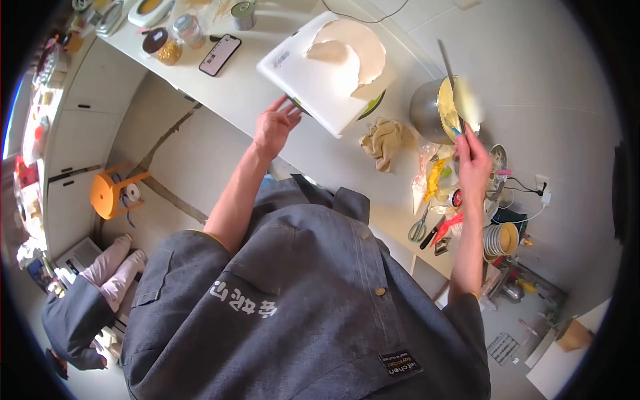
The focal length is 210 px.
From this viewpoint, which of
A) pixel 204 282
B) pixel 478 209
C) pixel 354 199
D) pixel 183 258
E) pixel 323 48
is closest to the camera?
pixel 204 282

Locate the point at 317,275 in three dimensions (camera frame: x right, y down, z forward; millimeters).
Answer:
(4, 101, 242)

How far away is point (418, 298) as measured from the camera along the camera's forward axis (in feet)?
0.710

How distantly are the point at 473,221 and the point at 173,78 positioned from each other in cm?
87.6

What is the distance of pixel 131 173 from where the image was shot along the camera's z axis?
1.141m

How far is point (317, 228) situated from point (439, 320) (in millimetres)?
225

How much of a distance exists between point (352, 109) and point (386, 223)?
0.484 m

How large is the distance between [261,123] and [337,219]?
0.821ft

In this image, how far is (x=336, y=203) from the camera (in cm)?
48.8

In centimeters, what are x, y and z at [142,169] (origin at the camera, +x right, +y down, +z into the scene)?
(-133.1, -19.0, 116.0)

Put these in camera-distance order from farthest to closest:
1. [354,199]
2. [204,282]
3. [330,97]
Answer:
1. [354,199]
2. [330,97]
3. [204,282]

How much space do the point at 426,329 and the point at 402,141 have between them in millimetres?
610

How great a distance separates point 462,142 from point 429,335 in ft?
1.059

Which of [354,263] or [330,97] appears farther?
[330,97]

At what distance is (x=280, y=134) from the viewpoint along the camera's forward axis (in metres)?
0.444

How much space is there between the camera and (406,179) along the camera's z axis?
2.326 ft

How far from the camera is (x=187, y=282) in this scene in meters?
0.178

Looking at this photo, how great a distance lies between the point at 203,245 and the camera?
0.260 metres

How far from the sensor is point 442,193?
0.752 meters

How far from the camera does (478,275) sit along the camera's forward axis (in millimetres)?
286

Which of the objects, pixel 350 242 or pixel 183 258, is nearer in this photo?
pixel 183 258

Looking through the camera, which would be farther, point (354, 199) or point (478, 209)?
point (354, 199)

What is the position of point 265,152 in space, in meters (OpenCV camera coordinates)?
(-0.102, -0.085, 0.406)
